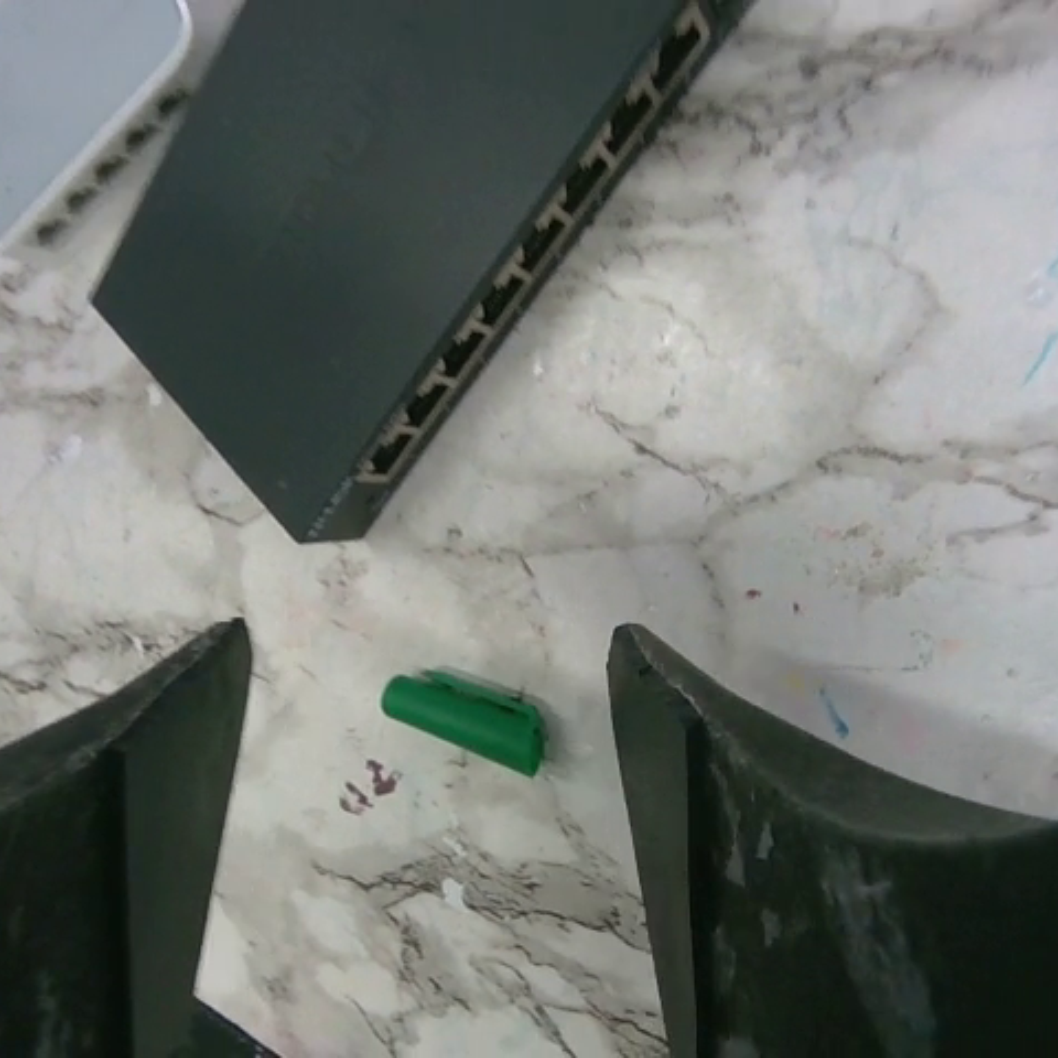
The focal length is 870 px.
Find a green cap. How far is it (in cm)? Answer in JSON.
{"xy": [461, 721], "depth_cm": 20.1}
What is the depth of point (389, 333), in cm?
19.0
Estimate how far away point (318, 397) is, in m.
0.199
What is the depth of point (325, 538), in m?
0.210
